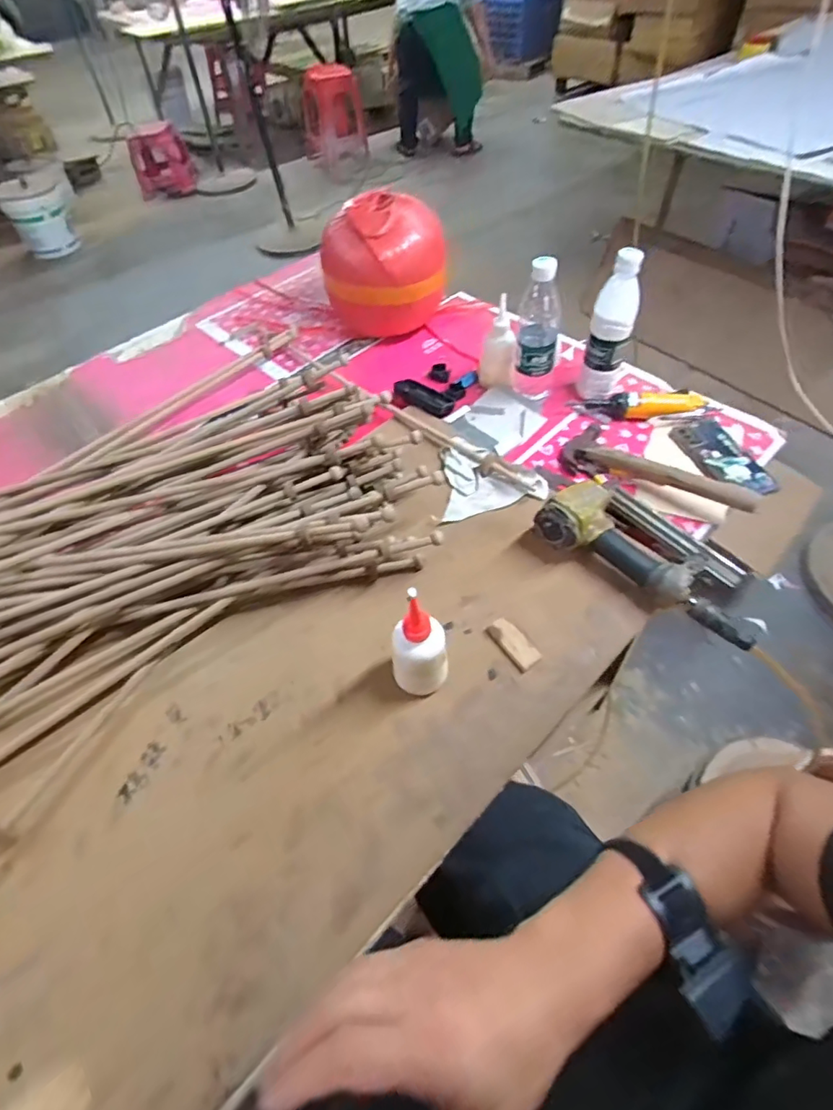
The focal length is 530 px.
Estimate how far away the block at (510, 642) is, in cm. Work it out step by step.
Edges: (493, 620), (533, 666)
True size ≈ 7.3 cm
Size in the image = √((533 - 493)² + (666 - 620)²) = 61 px
Distance = focal length × true size / size in the image = 530 × 7.3 / 61 = 63.4 cm
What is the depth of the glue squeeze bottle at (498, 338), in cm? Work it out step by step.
Edges: (506, 294), (492, 388)
True size ≈ 16.2 cm
Size in the image = √((506 - 492)² + (388 - 294)²) = 95 px
Distance = focal length × true size / size in the image = 530 × 16.2 / 95 = 90.4 cm
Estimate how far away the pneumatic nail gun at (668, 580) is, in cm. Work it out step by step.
Edges: (534, 520), (756, 643)
True size ≈ 32.2 cm
Size in the image = √((756 - 534)² + (643 - 520)²) = 254 px
Distance = focal length × true size / size in the image = 530 × 32.2 / 254 = 67.2 cm
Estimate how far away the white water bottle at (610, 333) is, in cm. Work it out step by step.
Edges: (630, 246), (592, 401)
True size ≈ 24.7 cm
Size in the image = √((630 - 592)² + (401 - 246)²) = 160 px
Distance = focal length × true size / size in the image = 530 × 24.7 / 160 = 81.8 cm
